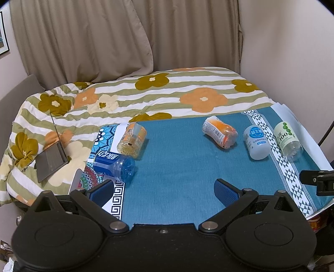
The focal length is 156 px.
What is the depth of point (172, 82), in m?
1.082
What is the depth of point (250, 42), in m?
1.013
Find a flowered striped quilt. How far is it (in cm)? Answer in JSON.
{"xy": [146, 94], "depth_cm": 103.3}
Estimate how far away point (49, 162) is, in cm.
68.4
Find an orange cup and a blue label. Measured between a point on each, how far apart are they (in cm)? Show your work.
Orange cup: at (219, 135), depth ≈ 37.1 cm
Blue label: at (256, 132), depth ≈ 34.3 cm
Difference across the image ≈ 9.5 cm
Depth difference = 37.1 − 34.3 = 2.8 cm
Total distance = √(difference across the image² + depth difference²) = √(9.5² + 2.8²) = 9.9 cm
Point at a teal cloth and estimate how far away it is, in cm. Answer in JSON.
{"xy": [177, 159], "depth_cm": 39.6}
